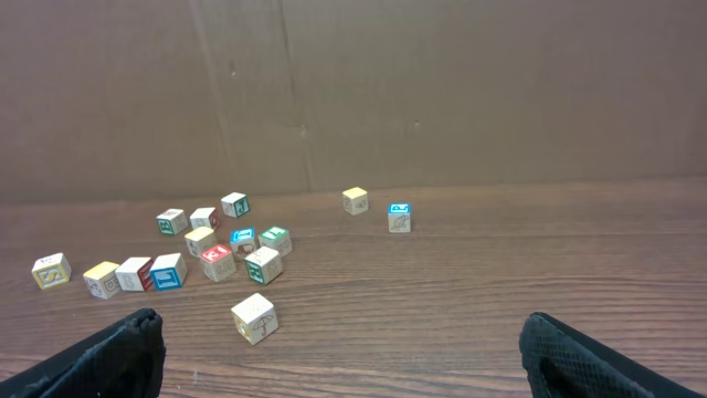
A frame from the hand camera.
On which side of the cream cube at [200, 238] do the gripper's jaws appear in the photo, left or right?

right

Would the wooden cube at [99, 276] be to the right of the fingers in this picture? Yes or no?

no

